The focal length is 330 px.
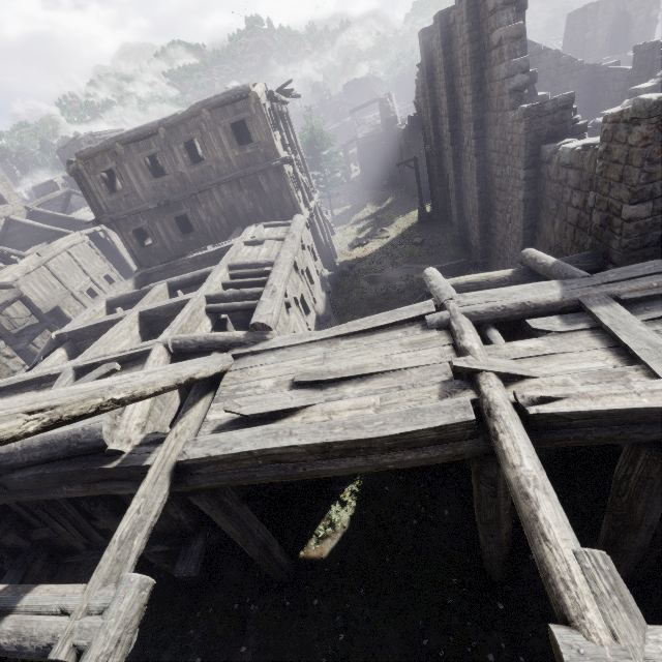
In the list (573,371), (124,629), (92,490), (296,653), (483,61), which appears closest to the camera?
(124,629)

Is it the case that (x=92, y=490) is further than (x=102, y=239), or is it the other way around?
(x=102, y=239)

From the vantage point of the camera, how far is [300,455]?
4691 millimetres

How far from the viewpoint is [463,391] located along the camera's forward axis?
457 centimetres

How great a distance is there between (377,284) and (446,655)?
16024mm

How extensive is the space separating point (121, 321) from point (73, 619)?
7238mm

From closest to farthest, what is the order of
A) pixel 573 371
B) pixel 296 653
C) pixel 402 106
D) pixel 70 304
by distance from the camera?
pixel 573 371 → pixel 296 653 → pixel 70 304 → pixel 402 106

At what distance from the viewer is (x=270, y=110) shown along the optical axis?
50.4 feet

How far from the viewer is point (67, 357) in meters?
9.67

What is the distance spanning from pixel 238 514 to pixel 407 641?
444 centimetres

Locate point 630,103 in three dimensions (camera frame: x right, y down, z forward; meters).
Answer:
(12.41, -9.41, 13.72)

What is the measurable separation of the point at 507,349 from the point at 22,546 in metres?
10.4

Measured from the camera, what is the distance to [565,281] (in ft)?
18.9

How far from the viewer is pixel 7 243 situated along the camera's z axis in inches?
1069

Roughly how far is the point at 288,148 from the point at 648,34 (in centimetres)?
3965

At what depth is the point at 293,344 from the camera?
22.1ft

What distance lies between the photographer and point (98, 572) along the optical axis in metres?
3.91

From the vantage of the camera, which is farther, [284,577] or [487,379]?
[284,577]

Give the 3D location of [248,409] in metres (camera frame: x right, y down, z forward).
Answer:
(-1.31, 1.24, 5.26)

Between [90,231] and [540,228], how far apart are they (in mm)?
31965

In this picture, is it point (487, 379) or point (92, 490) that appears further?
point (92, 490)

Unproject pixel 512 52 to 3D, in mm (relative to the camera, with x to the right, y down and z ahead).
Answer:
(6033, -9264, 11000)

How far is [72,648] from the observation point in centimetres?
338
